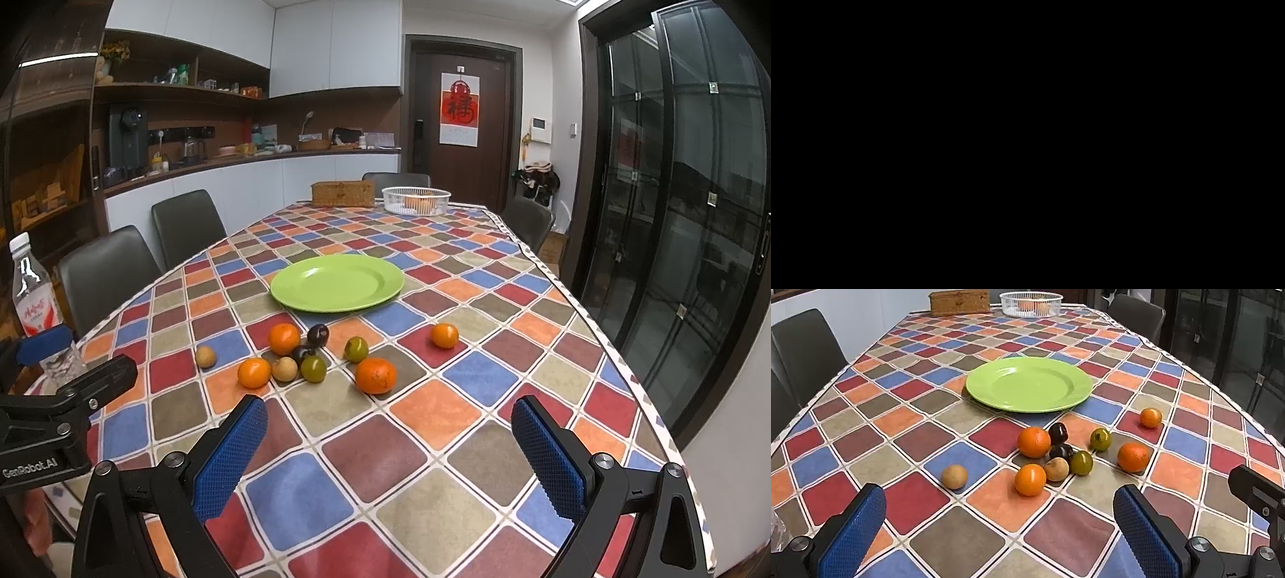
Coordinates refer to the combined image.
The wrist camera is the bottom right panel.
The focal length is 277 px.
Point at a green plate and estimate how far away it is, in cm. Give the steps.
Location: (1029, 383)
Edges: (965, 381), (1092, 387)
Size in pixels = √((1092 − 965)² + (387 − 381)²) = 127 px
Real size ≈ 22.0 cm
Depth = focal length × real size / size in pixels = 277 × 22.0 / 127 = 48.0 cm
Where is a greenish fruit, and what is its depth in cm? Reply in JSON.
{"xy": [1081, 462], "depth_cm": 29.3}
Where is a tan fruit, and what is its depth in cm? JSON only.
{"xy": [1056, 469], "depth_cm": 28.5}
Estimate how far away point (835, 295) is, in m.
1.294
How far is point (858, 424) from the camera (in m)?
0.408
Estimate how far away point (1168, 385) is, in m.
0.502
